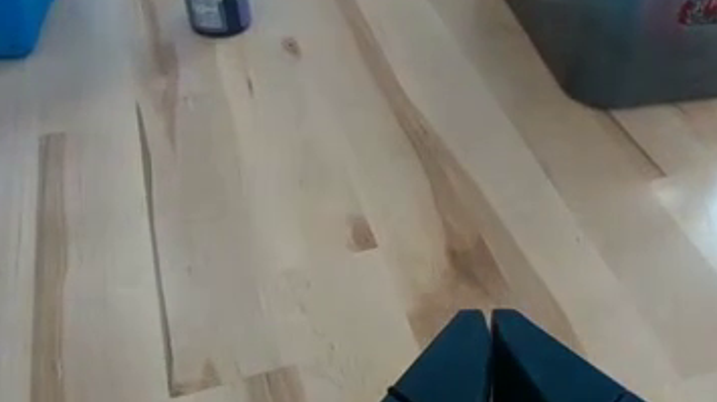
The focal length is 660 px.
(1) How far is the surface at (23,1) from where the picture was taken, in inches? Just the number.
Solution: 13.9
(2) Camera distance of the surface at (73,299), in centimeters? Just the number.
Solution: 26.1
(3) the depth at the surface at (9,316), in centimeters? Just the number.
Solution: 25.7
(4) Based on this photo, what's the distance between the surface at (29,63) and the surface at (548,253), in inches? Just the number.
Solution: 11.2
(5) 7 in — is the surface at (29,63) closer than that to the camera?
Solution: no
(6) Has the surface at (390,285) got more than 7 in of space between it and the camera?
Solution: yes
